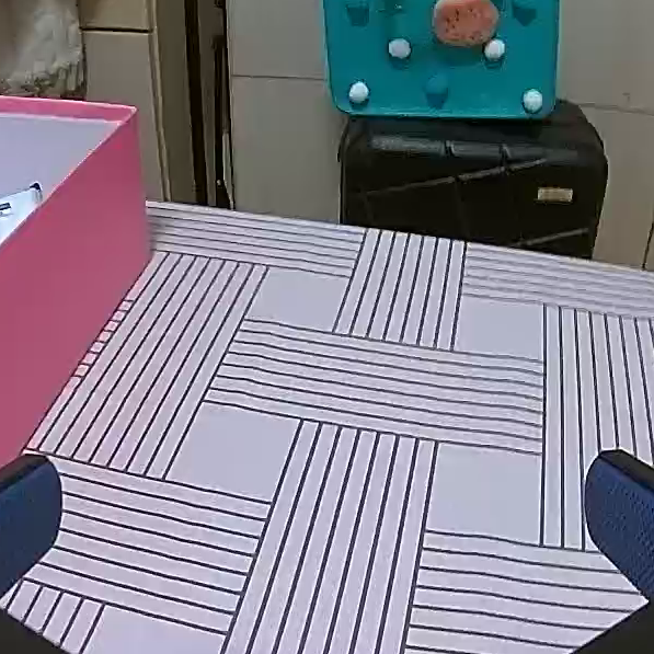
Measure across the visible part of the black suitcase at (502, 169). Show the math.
Actual span ≈ 34.1 cm
Edge pixels: (341, 146), (604, 184)
Span in pixels = √((604 − 341)² + (184 − 146)²) = 266 px
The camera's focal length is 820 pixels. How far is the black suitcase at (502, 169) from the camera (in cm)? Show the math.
Distance from the camera = focal length × actual span / span in pixels = 820 × 34.1 / 266 = 105.1 cm
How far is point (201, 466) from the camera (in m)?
0.383
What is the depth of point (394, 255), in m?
0.545
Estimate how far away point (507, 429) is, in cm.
40.6
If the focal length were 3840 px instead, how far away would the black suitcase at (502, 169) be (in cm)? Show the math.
Distance from the camera = focal length × actual span / span in pixels = 3840 × 34.1 / 266 = 492.3 cm
